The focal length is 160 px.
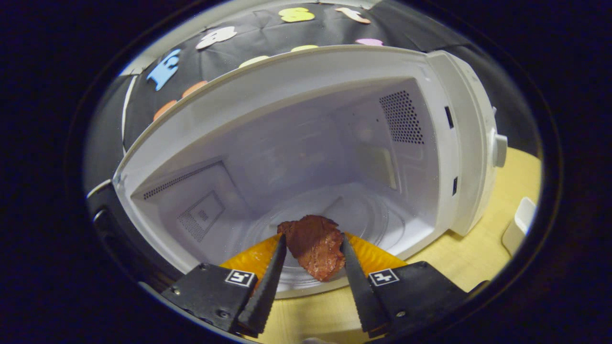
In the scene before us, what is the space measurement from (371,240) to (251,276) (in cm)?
16.9

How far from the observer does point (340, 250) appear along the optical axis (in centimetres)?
12.1

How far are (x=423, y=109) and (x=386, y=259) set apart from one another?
0.14m

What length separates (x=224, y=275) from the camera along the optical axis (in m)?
0.06

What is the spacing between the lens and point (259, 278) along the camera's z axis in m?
0.07

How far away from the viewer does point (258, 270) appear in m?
0.08

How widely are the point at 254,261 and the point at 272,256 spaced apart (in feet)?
0.05

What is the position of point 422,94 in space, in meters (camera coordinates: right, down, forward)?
(0.097, -0.078, 0.083)

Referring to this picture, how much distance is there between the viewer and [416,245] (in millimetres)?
140

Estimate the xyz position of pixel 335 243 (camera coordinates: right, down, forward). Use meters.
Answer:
(0.025, 0.071, 0.127)

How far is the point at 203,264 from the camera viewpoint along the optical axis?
0.208ft

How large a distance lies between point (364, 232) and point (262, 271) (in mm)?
164

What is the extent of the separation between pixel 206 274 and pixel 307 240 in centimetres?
10.4

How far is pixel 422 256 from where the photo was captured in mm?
139

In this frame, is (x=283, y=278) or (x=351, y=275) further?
(x=283, y=278)

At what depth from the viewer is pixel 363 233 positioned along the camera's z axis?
195mm

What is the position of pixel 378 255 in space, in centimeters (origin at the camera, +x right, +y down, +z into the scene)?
(5.2, 6.7, 8.9)

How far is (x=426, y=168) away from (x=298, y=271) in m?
0.21

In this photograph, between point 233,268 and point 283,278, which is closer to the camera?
point 233,268

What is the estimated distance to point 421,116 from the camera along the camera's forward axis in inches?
3.92
